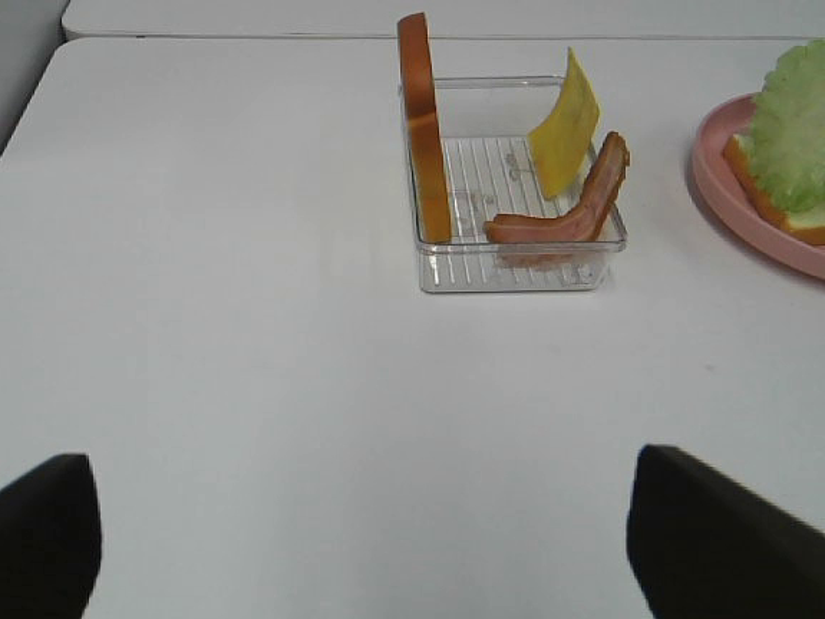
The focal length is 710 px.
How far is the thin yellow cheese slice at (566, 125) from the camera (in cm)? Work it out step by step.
Physical span ≈ 8.3 cm
Edges: (540, 183), (587, 79)
Apparent span = √((587 − 540)² + (183 − 79)²) = 114 px
Distance = focal length × physical span / apparent span = 710 × 8.3 / 114 = 51.7 cm
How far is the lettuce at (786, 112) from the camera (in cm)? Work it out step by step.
Physical span ≈ 11.1 cm
Edges: (786, 52), (786, 210)
Apparent span = 210 − 52 = 158 px
Distance = focal length × physical span / apparent span = 710 × 11.1 / 158 = 49.9 cm
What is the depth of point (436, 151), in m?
0.449
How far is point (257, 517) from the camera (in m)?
0.374
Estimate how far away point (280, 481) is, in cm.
38.8
